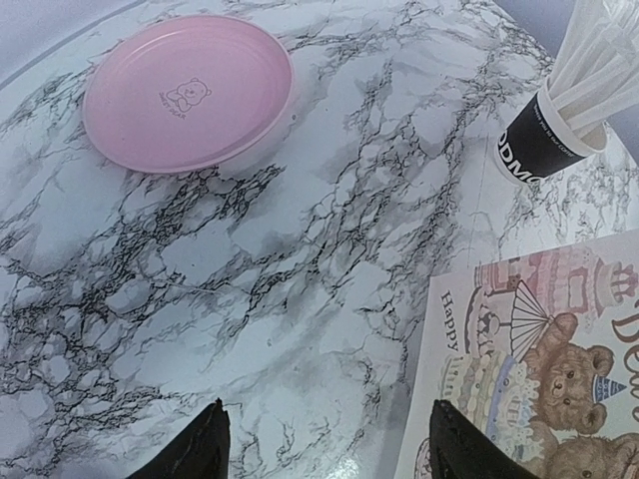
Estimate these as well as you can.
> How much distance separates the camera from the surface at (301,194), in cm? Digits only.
28
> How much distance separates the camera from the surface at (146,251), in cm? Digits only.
24
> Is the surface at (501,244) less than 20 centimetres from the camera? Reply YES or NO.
NO
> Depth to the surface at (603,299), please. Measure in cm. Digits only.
13
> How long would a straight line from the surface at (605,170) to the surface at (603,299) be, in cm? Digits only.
41
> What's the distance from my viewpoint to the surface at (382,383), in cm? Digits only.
25
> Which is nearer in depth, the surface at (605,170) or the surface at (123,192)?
surface at (123,192)
